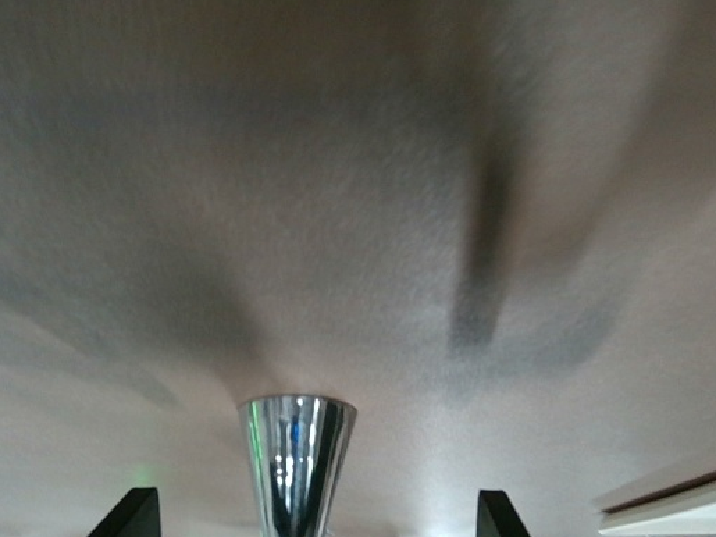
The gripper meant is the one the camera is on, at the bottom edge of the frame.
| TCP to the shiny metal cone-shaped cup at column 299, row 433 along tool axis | 0.009 m |
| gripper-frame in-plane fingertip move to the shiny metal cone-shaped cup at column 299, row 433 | left by 0.006 m; up by 0.025 m |
